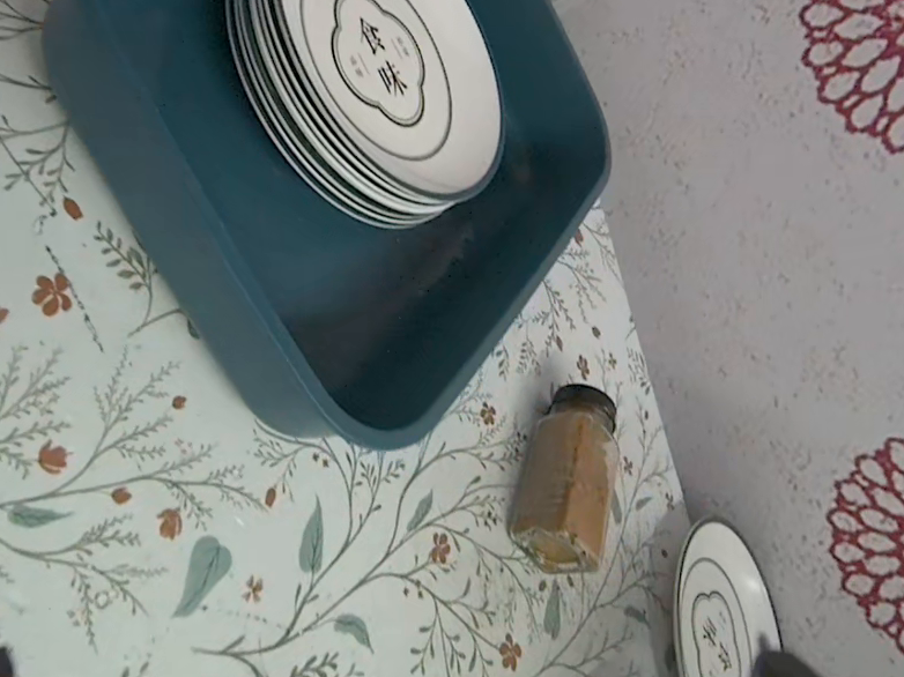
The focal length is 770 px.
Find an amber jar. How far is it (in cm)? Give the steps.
Pixel: (561, 505)
Edges: (522, 469), (613, 486)
Span in the image = √((613 − 522)² + (486 − 469)²) = 93 px
True span ≈ 5.6 cm
Depth = focal length × true span ÷ span in the image = 770 × 5.6 ÷ 93 = 46.4 cm
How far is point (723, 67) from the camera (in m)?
0.675
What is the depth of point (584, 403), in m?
0.505
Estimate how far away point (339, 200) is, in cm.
40.3
